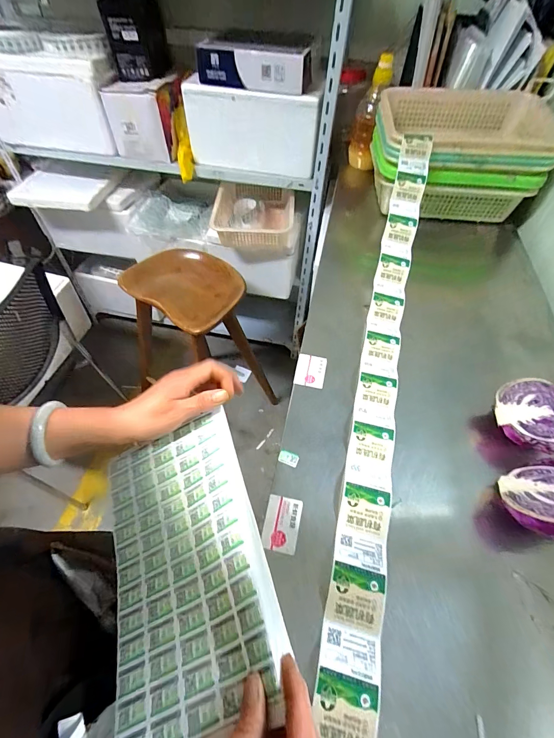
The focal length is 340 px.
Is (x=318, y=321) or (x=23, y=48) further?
(x=318, y=321)

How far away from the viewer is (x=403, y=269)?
61.5 centimetres

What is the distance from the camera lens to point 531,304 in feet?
1.969

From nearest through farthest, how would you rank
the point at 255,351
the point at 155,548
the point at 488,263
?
1. the point at 155,548
2. the point at 488,263
3. the point at 255,351

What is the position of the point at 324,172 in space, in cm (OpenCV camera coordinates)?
(14.4, -60.2, 102.7)

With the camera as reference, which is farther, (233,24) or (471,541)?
(233,24)

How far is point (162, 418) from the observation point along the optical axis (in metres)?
0.367

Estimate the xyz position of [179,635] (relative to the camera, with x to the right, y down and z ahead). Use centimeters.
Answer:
(-8.2, 22.4, 28.2)

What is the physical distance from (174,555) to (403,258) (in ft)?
1.914

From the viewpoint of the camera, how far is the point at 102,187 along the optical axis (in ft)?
3.884

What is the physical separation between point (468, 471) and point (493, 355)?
0.212 meters

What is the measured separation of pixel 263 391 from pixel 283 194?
2.800 feet

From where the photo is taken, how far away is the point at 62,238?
1331 millimetres

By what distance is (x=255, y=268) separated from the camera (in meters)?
1.382

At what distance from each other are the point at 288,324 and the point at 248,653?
1492 mm

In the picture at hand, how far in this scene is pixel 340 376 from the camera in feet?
1.724

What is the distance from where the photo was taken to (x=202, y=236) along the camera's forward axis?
1.166 m

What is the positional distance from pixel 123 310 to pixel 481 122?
161.9 centimetres

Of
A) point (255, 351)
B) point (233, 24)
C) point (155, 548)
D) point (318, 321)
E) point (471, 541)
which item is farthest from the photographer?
point (255, 351)

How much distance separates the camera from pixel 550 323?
1.869ft

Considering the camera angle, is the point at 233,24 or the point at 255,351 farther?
the point at 255,351

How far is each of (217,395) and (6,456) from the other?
0.226 metres

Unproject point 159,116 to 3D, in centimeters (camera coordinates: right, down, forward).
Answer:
(-35.0, -75.3, 100.2)
